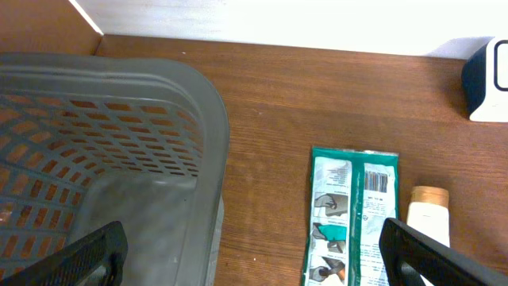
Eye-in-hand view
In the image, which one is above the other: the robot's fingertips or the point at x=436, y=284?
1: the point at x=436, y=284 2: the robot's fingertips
2
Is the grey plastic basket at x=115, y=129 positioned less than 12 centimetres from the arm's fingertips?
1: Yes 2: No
2
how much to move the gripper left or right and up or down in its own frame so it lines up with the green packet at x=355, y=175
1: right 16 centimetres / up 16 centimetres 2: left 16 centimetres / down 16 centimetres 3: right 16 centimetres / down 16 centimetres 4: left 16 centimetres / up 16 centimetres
3
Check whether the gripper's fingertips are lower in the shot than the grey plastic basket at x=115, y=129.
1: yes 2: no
1
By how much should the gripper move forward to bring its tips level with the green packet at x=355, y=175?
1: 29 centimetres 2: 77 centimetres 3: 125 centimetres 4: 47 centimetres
1
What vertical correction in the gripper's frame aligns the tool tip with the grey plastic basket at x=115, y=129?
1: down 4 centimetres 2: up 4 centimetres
1
